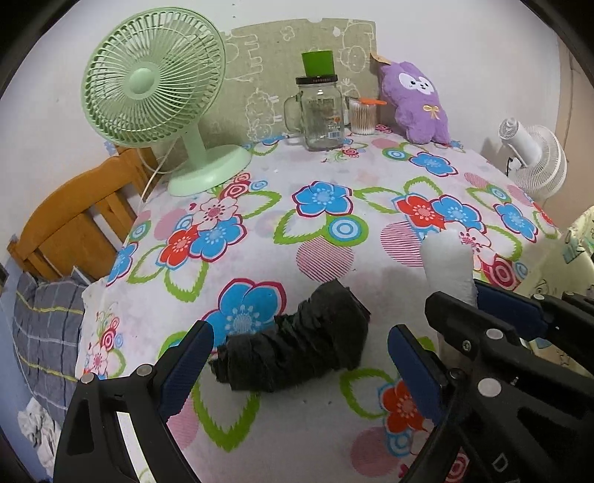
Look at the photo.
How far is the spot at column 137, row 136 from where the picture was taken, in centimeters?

22.2 centimeters.

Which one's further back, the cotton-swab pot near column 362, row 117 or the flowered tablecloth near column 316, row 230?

The cotton-swab pot.

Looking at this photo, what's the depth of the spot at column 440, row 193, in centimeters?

26.0 centimeters.

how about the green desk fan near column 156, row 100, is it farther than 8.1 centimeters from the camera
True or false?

True.

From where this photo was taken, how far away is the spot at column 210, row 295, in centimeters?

20.4 centimeters.

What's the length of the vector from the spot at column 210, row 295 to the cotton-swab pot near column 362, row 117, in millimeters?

436 millimeters.

